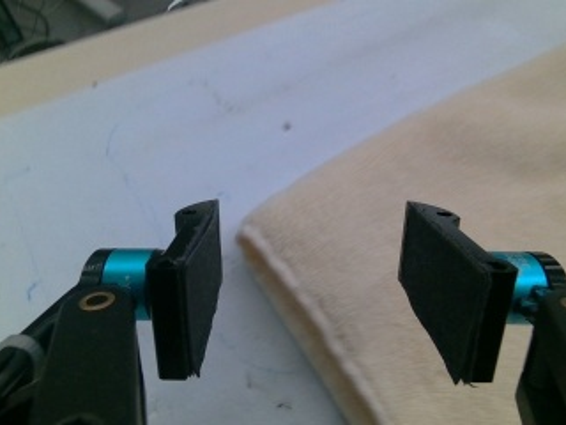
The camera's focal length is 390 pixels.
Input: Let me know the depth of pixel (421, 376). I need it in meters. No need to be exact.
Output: 0.15 m
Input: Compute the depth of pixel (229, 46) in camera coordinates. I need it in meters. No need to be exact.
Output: 0.26 m
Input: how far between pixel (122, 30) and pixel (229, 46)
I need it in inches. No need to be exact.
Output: 4 in
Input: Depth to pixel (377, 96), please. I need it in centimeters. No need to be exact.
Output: 24 cm
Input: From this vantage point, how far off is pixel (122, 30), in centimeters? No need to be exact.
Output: 28 cm
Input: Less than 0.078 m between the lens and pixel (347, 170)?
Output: No
